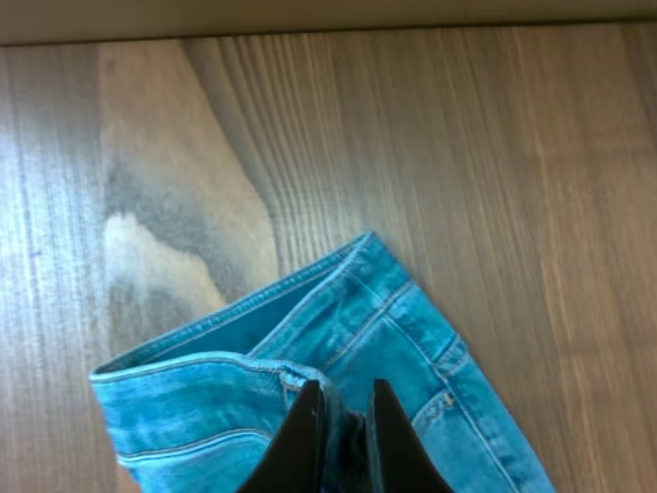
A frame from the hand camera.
- depth reading for the point at [289, 88]: 29.8 cm
- depth reading for the point at [234, 245]: 27.5 cm
- the point at [530, 388] range from camera: 27.3 cm
